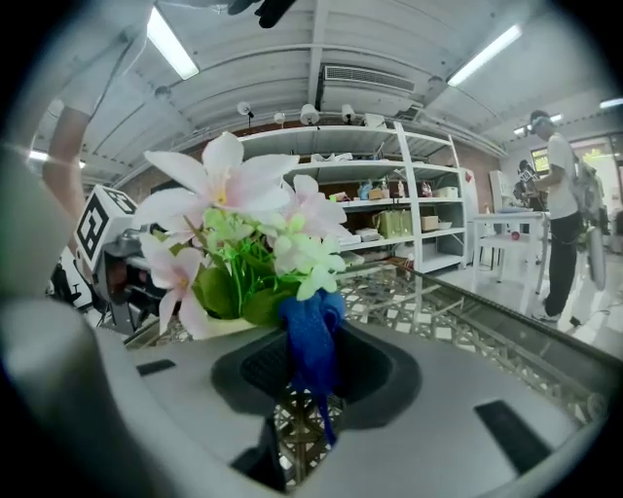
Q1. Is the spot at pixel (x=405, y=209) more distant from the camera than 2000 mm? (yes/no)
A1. no

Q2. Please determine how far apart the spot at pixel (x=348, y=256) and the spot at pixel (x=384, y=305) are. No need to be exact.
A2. roughly 123 cm

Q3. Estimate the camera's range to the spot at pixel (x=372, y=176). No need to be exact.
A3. Approximately 179 cm.

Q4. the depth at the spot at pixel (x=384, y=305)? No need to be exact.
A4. 25 cm.

